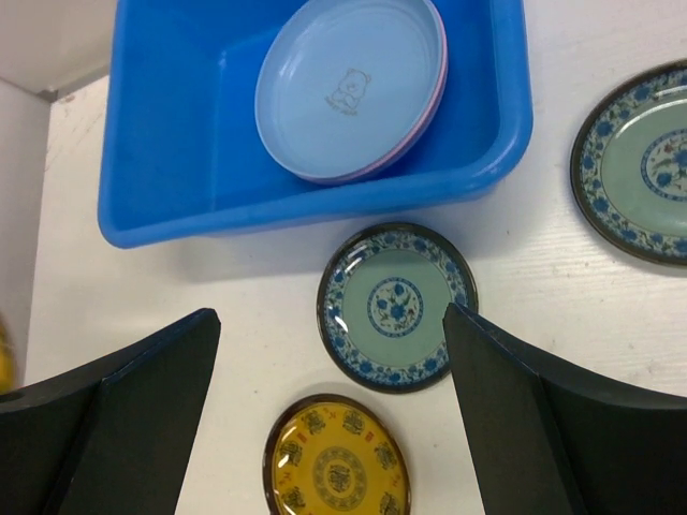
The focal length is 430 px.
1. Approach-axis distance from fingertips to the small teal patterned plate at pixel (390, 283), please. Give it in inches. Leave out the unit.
5.9
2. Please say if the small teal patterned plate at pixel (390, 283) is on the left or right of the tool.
right
